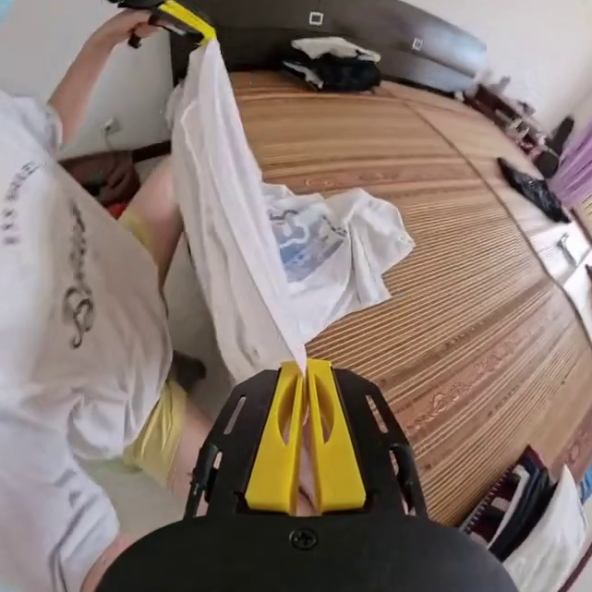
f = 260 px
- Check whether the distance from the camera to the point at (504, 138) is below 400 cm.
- Yep
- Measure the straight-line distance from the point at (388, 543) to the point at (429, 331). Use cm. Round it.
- 52 cm
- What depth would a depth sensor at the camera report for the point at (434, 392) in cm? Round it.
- 42 cm
